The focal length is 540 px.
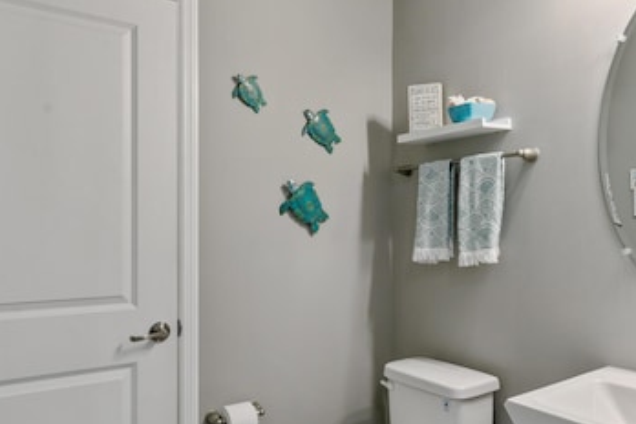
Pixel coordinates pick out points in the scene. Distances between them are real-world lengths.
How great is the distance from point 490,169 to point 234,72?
1.01 m

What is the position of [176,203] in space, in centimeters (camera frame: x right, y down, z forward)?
(-49, -2, 189)

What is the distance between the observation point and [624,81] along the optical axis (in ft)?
5.26

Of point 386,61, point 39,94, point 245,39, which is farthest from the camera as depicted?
point 386,61

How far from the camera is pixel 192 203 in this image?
1.90 metres

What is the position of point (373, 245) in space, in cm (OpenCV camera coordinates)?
(26, 16, 239)

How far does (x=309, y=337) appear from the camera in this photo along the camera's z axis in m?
2.18

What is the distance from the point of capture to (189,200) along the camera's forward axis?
1.90m

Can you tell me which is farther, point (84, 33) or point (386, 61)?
point (386, 61)

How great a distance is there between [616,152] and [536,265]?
1.49 ft

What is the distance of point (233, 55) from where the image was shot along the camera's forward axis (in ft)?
6.73

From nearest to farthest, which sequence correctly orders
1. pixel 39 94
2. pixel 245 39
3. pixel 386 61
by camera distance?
pixel 39 94 → pixel 245 39 → pixel 386 61

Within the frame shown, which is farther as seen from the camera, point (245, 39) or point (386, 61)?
point (386, 61)

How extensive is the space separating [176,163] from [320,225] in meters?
0.64

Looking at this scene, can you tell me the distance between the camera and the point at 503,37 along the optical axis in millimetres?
1977

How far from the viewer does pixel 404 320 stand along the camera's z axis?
7.78ft

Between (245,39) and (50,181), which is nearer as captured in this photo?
(50,181)

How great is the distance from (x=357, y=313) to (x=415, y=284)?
29 cm

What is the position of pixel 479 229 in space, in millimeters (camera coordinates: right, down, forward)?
(585, 65, 1896)

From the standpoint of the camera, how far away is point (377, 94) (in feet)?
7.98

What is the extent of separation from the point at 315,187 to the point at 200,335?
0.74 meters

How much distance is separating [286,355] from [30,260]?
3.18 feet

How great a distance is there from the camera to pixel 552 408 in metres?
1.29
